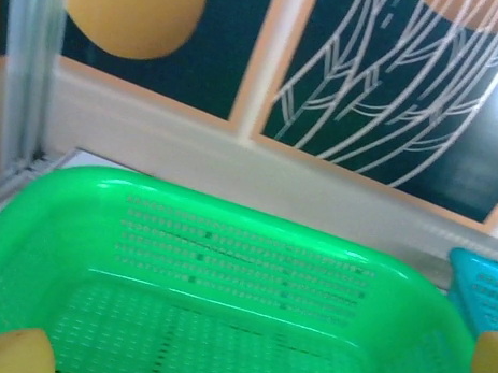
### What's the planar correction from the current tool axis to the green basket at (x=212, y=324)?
Left: 0.042 m, down: 0.204 m

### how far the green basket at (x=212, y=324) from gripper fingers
About 0.308 m

